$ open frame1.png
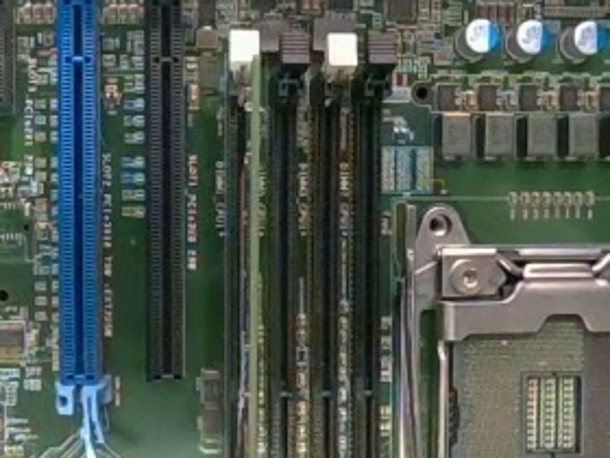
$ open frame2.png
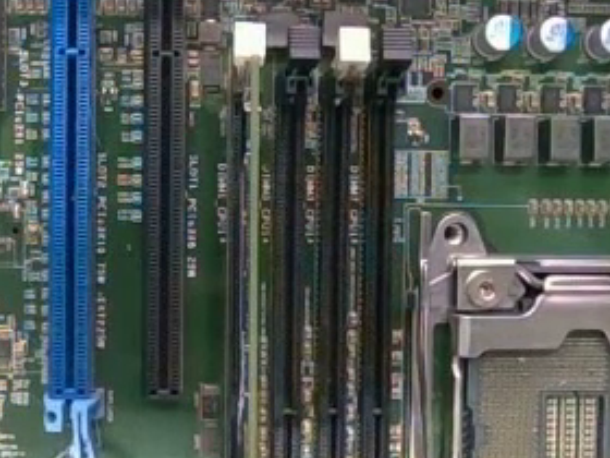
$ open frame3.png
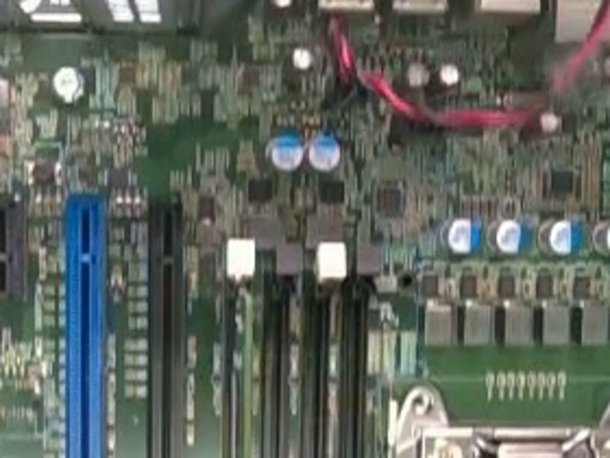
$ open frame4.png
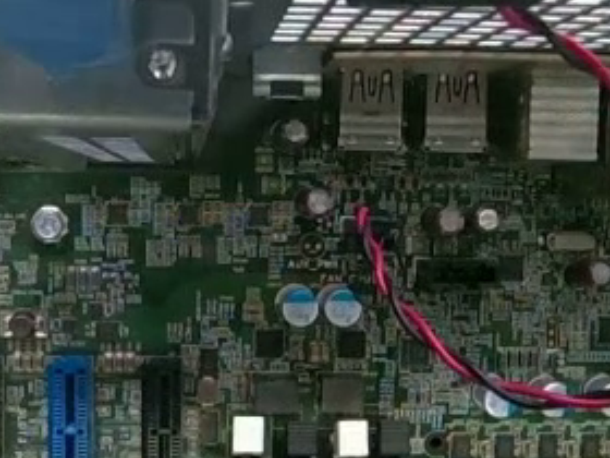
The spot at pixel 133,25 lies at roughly 3.2 inches from the camera.
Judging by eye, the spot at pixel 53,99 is 3.2 inches from the camera.
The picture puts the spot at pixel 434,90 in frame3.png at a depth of 8.8 inches.
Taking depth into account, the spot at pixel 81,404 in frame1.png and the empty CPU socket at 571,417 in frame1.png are 4.8 inches apart.
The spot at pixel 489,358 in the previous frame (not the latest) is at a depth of 9.3 inches.
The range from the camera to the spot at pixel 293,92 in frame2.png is 7.6 inches.
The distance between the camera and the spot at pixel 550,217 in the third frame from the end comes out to 8.2 inches.
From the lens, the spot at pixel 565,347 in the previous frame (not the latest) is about 9.4 inches away.
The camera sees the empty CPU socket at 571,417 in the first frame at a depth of 8.7 inches.
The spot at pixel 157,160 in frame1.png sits 8.1 inches from the camera.
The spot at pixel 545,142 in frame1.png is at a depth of 8.6 inches.
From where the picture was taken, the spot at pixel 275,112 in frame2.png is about 7.8 inches away.
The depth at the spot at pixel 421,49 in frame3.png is 9.1 inches.
